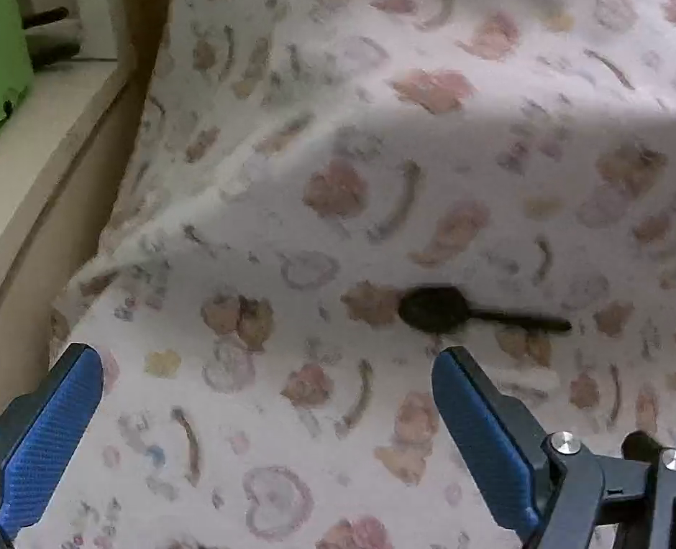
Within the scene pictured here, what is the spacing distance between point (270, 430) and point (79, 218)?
0.772 feet

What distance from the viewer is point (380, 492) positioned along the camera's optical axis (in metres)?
0.197

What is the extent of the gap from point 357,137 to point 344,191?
0.90 inches

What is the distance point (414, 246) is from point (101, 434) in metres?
0.177

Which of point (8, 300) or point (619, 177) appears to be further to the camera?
point (8, 300)

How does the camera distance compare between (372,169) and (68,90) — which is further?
(68,90)

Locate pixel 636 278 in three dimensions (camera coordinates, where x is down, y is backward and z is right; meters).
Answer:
(0.008, -0.222, 0.182)

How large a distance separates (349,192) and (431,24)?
0.108 metres

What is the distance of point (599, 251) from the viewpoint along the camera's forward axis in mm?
206

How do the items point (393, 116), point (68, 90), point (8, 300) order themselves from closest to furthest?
1. point (393, 116)
2. point (8, 300)
3. point (68, 90)

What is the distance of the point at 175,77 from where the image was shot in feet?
0.997

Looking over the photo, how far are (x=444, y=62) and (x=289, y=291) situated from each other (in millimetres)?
139

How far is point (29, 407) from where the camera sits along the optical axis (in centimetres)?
7.2

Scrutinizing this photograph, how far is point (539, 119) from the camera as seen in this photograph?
0.490ft

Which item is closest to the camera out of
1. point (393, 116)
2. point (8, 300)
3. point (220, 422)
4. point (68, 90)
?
point (393, 116)

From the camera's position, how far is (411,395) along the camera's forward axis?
22.6 cm

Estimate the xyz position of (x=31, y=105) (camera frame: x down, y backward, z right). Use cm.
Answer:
(-13.4, -27.4, -24.5)

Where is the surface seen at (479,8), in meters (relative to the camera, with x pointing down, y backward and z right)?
(-0.138, -0.198, 0.082)

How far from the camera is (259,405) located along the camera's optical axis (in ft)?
0.696

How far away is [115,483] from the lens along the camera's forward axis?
0.178m

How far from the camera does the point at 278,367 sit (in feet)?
0.735

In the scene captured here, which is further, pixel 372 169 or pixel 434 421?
pixel 434 421

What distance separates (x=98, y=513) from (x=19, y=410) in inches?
5.48
